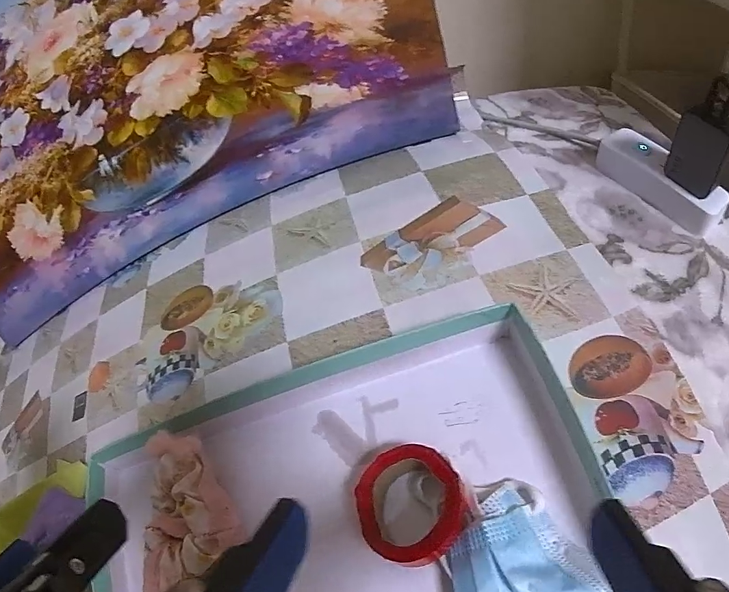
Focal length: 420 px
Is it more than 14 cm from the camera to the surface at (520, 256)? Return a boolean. true
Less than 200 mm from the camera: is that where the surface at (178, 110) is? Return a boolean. false
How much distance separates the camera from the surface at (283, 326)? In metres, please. roughly 0.283 m
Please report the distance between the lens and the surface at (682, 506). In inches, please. roughly 5.8 in
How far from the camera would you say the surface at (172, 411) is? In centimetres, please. roughly 26.8 cm
